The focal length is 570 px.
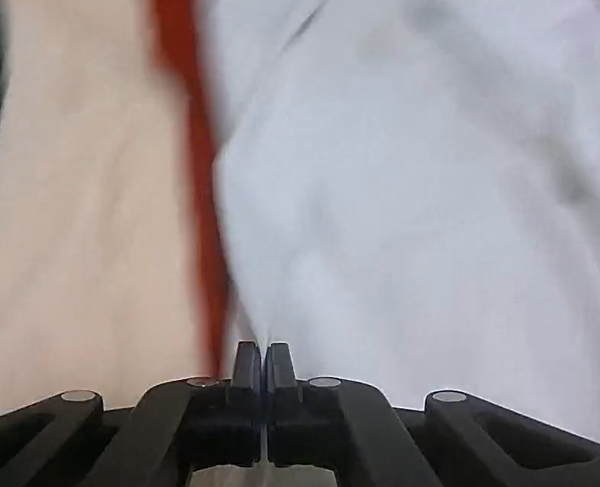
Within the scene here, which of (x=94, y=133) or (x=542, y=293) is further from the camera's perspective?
(x=94, y=133)

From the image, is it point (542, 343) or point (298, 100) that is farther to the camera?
point (298, 100)

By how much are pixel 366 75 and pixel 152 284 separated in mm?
171

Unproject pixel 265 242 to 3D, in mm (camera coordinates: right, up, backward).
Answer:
(-16, 0, -262)

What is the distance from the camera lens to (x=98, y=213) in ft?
0.854

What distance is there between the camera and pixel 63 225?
0.829 ft

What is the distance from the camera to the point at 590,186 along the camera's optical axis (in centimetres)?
27.6

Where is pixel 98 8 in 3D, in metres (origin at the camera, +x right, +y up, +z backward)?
(-0.133, 0.157, -0.343)

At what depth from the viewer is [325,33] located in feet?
1.106

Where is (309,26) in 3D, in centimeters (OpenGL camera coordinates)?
(0.7, 13.5, -34.0)

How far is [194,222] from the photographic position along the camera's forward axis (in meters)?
0.265

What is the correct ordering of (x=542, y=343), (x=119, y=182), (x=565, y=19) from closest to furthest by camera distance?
1. (x=542, y=343)
2. (x=119, y=182)
3. (x=565, y=19)

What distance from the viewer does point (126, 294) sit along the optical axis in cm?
23.7

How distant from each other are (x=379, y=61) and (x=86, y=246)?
0.645 ft

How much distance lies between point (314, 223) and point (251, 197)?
0.033 meters

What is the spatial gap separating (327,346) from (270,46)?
0.618ft

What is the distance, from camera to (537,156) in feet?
0.938

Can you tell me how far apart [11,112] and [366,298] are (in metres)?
0.216

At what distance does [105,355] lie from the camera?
21.8 cm

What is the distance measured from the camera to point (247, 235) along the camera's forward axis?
264 mm

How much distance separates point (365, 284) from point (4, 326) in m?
0.156

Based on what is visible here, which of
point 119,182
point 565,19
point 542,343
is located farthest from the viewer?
point 565,19

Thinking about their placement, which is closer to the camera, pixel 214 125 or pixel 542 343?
pixel 542 343
